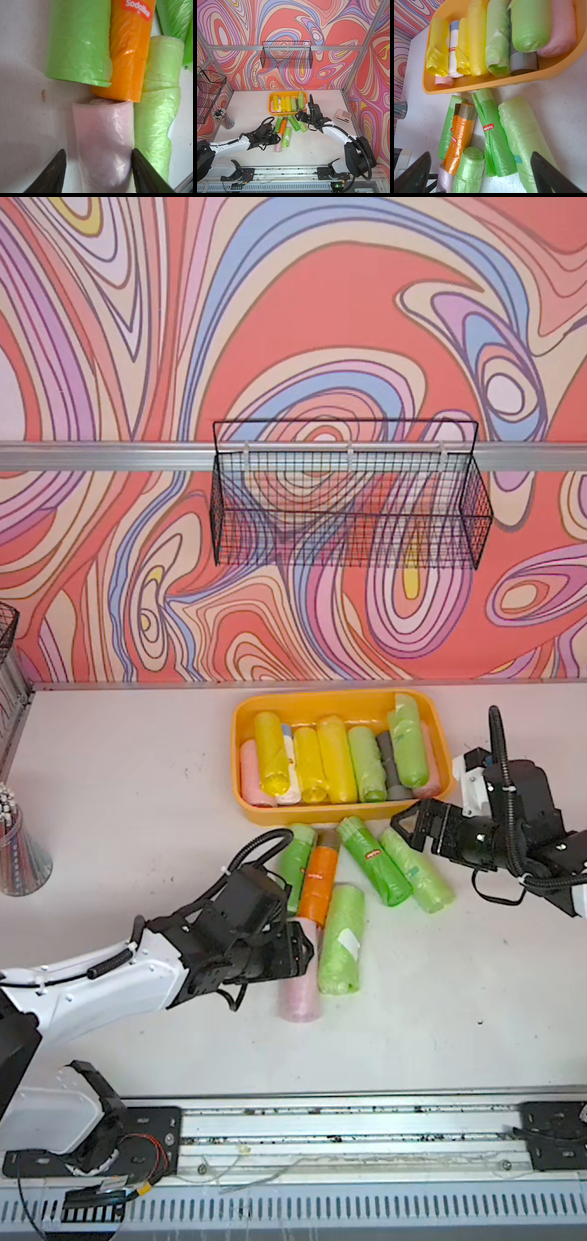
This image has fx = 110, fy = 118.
Checking alignment with the orange-yellow storage box at pixel x=498, y=83: does the arm go left or right?
(A) left
(B) right
Answer:
(B) right
To aim at the orange-yellow storage box at pixel x=498, y=83, must I shift up or down in what my camera sees?
(A) up
(B) down
Answer:
(A) up
Would moving the gripper 40 millimetres in its pointing direction leave it still before the orange-yellow storage box at pixel x=498, y=83?
(A) Yes
(B) No
Answer:
(A) Yes
